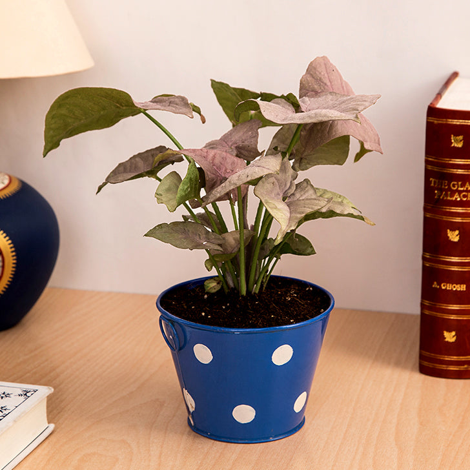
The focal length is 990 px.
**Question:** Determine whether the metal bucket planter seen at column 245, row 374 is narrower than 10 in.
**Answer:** Yes

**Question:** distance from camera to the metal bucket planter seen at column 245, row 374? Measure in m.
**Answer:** 0.761 m

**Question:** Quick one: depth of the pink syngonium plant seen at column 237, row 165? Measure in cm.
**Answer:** 72.9 cm

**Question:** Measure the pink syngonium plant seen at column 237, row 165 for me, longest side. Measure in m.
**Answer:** 0.255 m

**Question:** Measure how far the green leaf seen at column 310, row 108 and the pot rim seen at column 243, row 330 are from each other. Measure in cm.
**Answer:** 17.3 cm

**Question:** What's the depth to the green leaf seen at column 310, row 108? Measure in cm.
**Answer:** 71.8 cm

